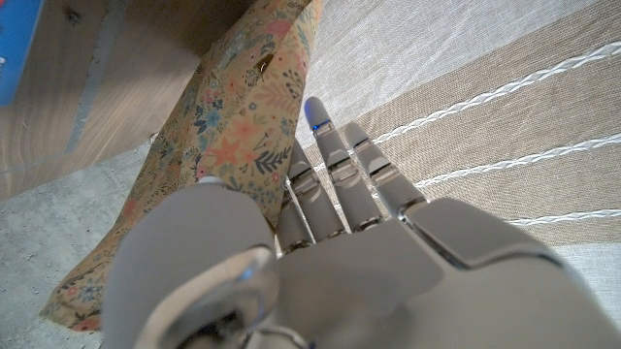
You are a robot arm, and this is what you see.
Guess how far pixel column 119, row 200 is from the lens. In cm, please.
68.8 centimeters
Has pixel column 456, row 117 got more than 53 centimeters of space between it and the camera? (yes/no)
no
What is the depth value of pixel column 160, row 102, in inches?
19.8 inches
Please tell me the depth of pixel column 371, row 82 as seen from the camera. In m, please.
0.384 meters
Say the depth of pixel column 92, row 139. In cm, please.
47.2 centimeters
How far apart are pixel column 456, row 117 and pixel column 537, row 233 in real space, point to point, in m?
0.232 meters
